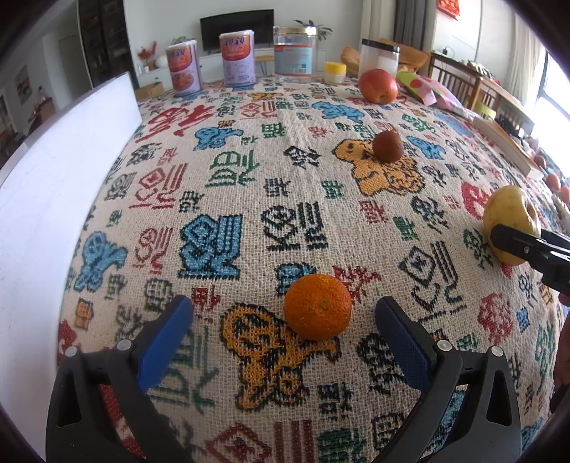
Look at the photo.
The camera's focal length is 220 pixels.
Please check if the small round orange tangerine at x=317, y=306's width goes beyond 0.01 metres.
yes
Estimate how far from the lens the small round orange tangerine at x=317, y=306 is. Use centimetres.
9.1 centimetres
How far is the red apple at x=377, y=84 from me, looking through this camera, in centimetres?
26.6 centimetres
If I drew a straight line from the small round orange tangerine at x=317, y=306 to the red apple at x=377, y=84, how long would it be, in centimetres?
35.1 centimetres
